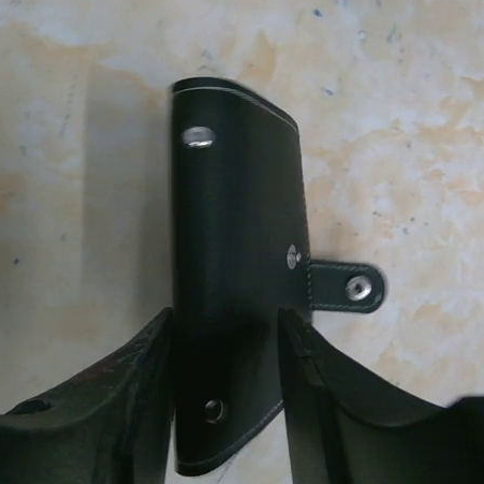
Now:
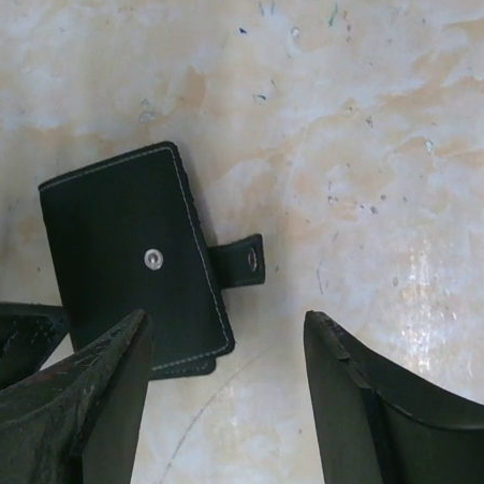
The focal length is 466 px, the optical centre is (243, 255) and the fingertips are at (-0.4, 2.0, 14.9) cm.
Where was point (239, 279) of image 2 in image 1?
[334, 303]
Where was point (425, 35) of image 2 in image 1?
[449, 80]
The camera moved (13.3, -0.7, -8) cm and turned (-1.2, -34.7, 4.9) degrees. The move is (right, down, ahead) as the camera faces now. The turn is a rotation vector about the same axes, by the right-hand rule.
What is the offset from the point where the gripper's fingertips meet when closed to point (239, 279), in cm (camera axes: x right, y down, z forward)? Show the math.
Same point in image 1: (334, 303)
Lens distortion: small
Without the rotation = (334, 303) rotated by (1.2, 34.7, -4.9) degrees = (726, 283)
Parallax in x = 726 - 239 = 487 px
Pixels from centre = 726 - 243 = 483 px
Depth = (focal length * move right - pixels from centre * move ahead) / parallax = (466 * 13.3 - 483 * (-8)) / 487 = (6197.8 - (-3864)) / 487 = 10061.8 / 487 = 20.7 cm
Right of the camera = (x - centre x) * depth / focal length = (239 - 243) * 20.7 / 466 = -0.2 cm
Down from the camera = (y - centre y) * depth / focal length = (279 - 255) * 20.7 / 466 = 1.1 cm
From the fingertips = (right, down, depth) - fingertips = (-0.2, 1.1, 20.7) - (-0.4, 2.0, 14.9) = (0.2, -0.9, 5.8) cm
Between the fingers? no
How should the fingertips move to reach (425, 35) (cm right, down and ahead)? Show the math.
Same point in image 1: (449, 80)
Lens distortion: small
Without the rotation = (449, 80) rotated by (1.2, 34.7, -4.9) degrees = (973, -113)
Parallax in x = 973 - 425 = 548 px
Pixels from centre = 973 - 243 = 730 px
Depth = (focal length * move right - pixels from centre * move ahead) / parallax = (466 * 13.3 - 730 * (-8)) / 548 = (6197.8 - (-5840)) / 548 = 12037.8 / 548 = 22.0 cm
Right of the camera ≈ 8.7 cm
Down from the camera ≈ -10.4 cm
From the fingertips = (right, down, depth) - fingertips = (8.7, -10.4, 22.0) - (-0.4, 2.0, 14.9) = (9.1, -12.4, 7.1) cm
Between the fingers? no
